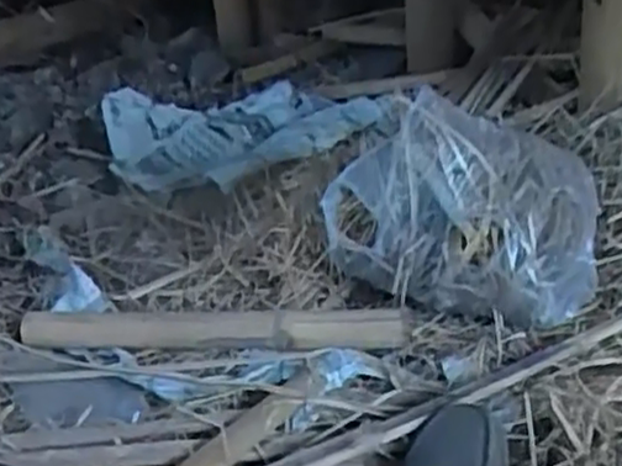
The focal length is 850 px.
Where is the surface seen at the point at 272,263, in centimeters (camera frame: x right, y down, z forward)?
(-4.6, 3.6, 100.6)

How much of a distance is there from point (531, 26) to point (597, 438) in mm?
1083

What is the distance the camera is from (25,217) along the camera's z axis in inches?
49.54

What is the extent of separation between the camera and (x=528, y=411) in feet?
2.579

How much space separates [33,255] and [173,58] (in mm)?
805

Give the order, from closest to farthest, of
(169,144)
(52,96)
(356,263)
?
1. (356,263)
2. (169,144)
3. (52,96)

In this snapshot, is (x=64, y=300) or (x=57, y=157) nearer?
(x=64, y=300)

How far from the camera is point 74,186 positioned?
138.2 cm

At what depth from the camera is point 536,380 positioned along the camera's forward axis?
81.1 centimetres

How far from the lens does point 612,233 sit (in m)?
1.040

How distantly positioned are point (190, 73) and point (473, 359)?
3.745ft

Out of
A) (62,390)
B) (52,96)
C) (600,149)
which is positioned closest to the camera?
(62,390)

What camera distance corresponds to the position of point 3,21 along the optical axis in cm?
208.0

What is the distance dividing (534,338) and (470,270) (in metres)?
0.103

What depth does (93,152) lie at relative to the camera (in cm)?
149.5

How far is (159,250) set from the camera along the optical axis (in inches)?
47.08

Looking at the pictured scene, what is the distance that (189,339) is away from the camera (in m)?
0.960

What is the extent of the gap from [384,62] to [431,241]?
1.018 meters

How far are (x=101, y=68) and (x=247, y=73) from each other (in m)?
0.418

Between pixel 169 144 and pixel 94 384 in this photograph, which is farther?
pixel 169 144

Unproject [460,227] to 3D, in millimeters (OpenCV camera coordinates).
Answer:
(160, -6, 902)

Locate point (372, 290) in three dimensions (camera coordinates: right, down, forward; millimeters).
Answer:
(72, 67, 998)

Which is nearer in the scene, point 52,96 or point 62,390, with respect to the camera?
point 62,390
